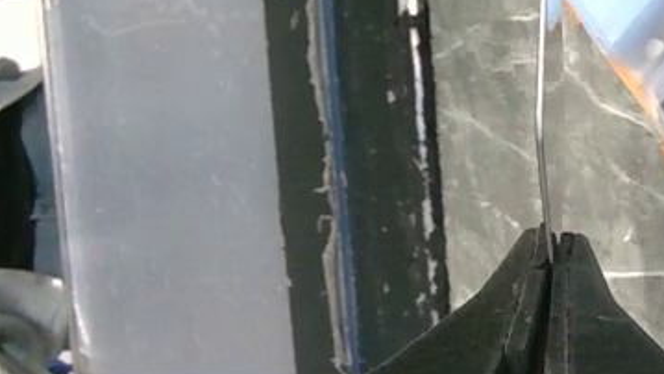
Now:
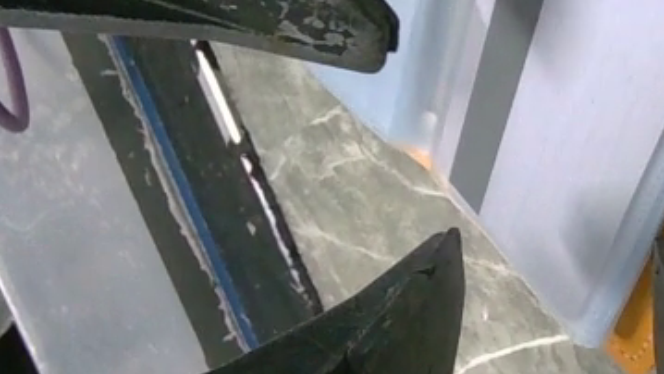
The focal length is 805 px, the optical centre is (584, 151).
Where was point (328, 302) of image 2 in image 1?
[450, 187]
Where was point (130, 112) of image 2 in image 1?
out of view
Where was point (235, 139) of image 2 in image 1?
[411, 12]
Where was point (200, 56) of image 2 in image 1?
out of view
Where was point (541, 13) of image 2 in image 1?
out of view
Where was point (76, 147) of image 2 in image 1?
out of view
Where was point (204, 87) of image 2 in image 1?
out of view
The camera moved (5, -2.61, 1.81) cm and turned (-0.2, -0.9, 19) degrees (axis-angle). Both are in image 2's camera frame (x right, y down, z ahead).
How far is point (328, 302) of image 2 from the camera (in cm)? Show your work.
In image 1: (450, 187)
Lens distortion: small
Without the rotation = (450, 187) rotated by (0.2, 0.9, -19) degrees = (481, 224)
Shift in x = 481 - 328 = 153 px
Pixels from centre = 481 - 584 = -103 px
Depth = (focal length * move right - pixels from centre * move ahead) / shift = (805 * 5 - (-103) * 1.81) / 153 = (4025 - (-186.43)) / 153 = 4211.43 / 153 = 27.5 cm
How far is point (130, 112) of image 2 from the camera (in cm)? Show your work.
In image 1: out of view, so can't triangulate
Depth by eye ~ 32.7 cm
